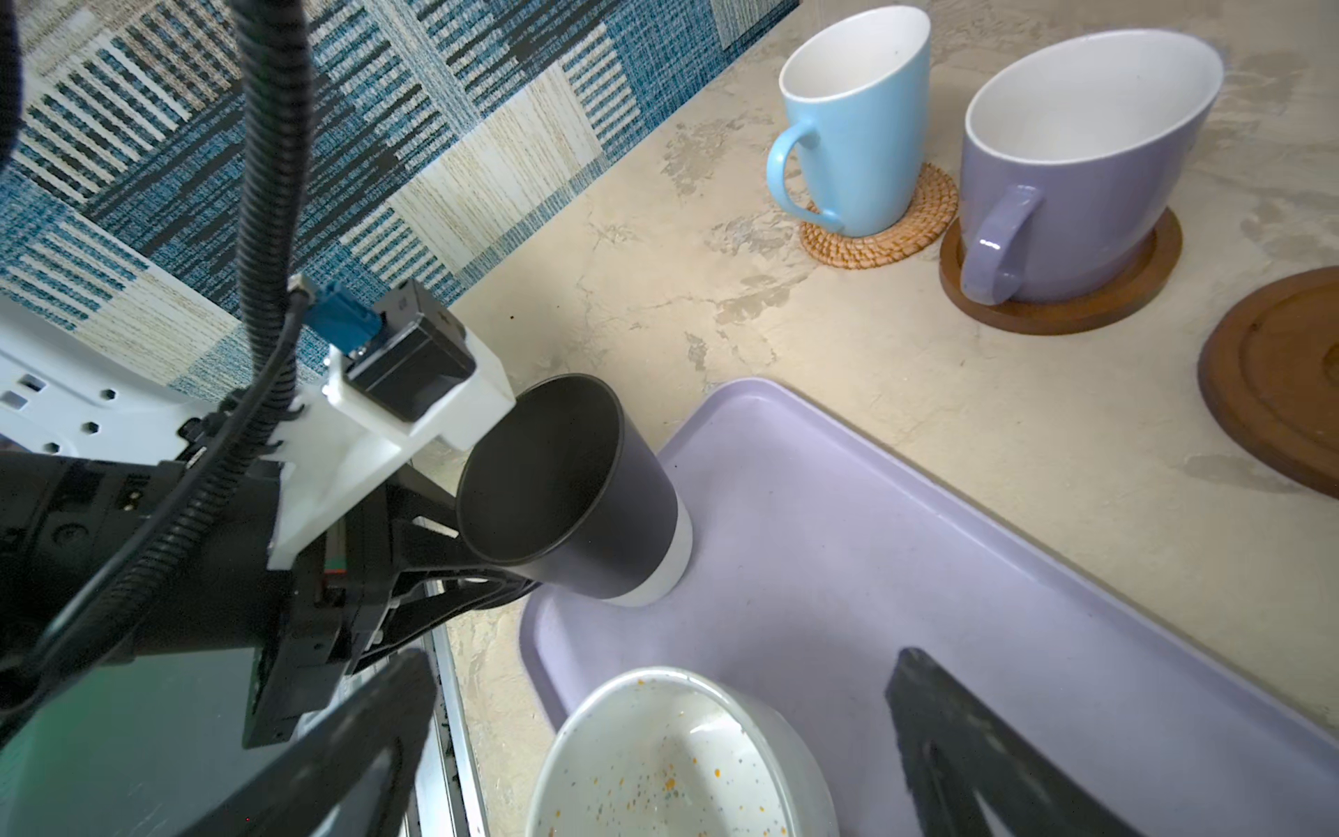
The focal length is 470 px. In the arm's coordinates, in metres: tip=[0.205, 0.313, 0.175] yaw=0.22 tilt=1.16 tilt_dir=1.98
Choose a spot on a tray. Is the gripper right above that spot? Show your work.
Tray: pixel (869, 543)
Going straight down, the gripper lands at: (744, 720)
Gap right in the picture ≈ 0.050 m
Gap up in the picture ≈ 0.079 m
Picture right, in the arm's axes = (cos(yaw), sin(yaw)) = (cos(0.22), sin(0.22)) = (0.976, 0.218)
Picture up, in the arm's axes = (-sin(yaw), cos(yaw)) = (-0.218, 0.976)
Move = gap right × picture right + gap up × picture up = 0.050 × (0.976, 0.218) + 0.079 × (-0.218, 0.976) = (0.032, 0.088) m
Goal = tip + move = (0.205, 0.313) + (0.032, 0.088) = (0.237, 0.401) m
Length of the move = √(0.032² + 0.088²) = 0.094 m
Lined up (within 0.02 m)? 0.094 ≥ 0.02, so no
